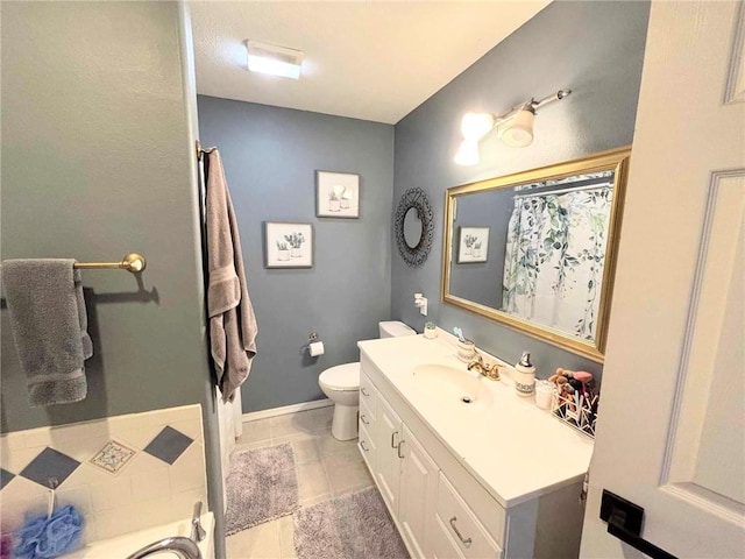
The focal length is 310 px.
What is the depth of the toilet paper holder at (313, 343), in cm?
253.1
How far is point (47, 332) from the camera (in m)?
0.771
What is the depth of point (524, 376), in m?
1.317
